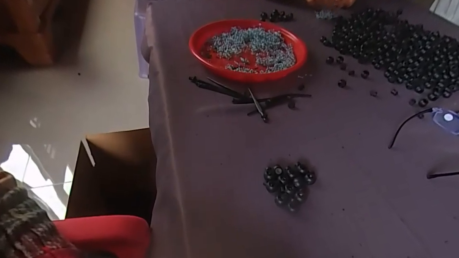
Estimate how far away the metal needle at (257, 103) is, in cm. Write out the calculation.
Opposite edges: (247, 89), (267, 121)
Physical size ~ 6.9 cm
Size in pixels = sqrt((267 - 247)**2 + (121 - 89)**2) = 38 px
Focal length ~ 270 px
Depth = focal length * physical size / size in pixels = 270 * 6.9 / 38 = 49.0 cm
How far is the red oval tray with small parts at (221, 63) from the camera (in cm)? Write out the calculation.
Opposite edges: (189, 48), (307, 49)
Physical size ~ 26.5 cm
Size in pixels = sqrt((307 - 189)**2 + (49 - 48)**2) = 118 px
Depth = focal length * physical size / size in pixels = 270 * 26.5 / 118 = 60.6 cm
